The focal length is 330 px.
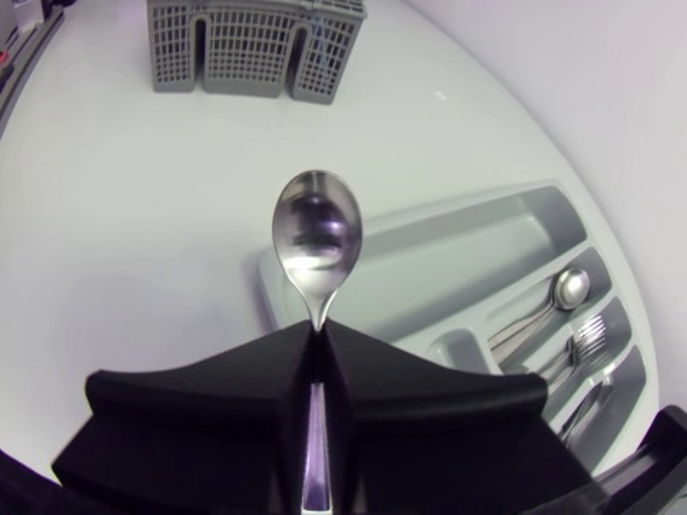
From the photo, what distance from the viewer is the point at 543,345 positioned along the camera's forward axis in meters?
0.247

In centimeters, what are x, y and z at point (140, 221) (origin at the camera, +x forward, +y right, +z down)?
(21.8, -15.7, -2.7)

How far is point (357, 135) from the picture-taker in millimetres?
334

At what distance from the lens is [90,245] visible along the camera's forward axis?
0.195 meters

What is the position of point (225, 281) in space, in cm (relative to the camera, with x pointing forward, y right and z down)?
(22.0, -8.3, 1.7)

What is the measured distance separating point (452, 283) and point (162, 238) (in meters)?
0.243

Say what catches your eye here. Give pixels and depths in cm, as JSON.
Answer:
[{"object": "spoon", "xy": [317, 235], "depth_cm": 9.3}]

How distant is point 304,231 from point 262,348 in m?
0.037

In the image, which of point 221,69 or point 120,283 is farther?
point 221,69

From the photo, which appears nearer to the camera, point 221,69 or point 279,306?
point 279,306

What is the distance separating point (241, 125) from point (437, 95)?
31.3cm

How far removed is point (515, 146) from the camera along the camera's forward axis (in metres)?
0.445

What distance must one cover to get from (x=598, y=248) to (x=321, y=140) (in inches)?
13.40

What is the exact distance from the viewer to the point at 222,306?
0.211m

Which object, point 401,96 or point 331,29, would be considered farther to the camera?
point 401,96

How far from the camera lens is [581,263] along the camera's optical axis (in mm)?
303

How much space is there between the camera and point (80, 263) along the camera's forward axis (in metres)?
0.186

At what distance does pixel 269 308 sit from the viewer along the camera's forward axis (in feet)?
0.621
